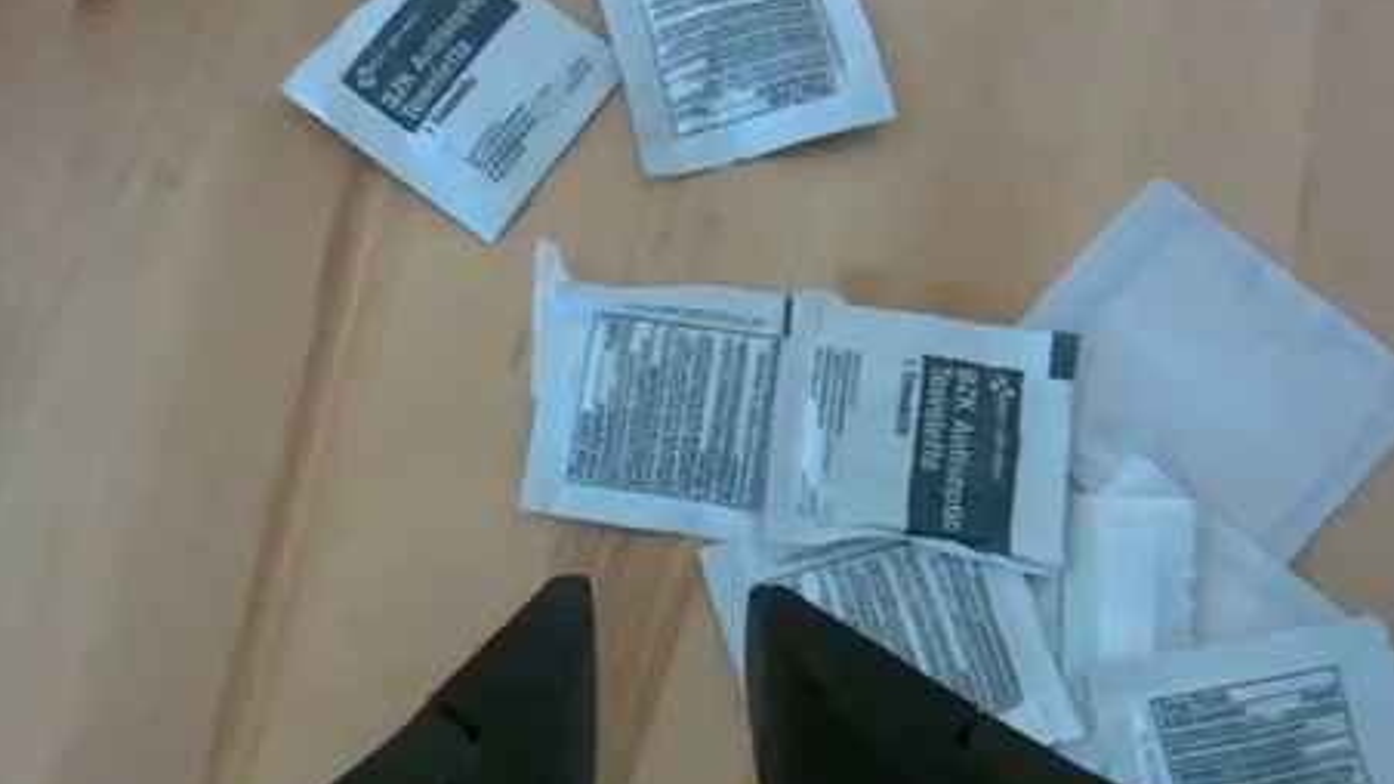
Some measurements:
Question: Picture-wise, does getting the plain white packet located at (741, 35) to the white square packet located at (926, 399) require moving it down or up?
Answer: down

Question: is a 9 centimeters opening between the fingers wide enough for the white square packet located at (926, 399)? Answer yes or no.
Answer: yes

Question: Which horizontal direction must the white square packet located at (926, 399) itself travel to be centred in the picture?
Answer: left

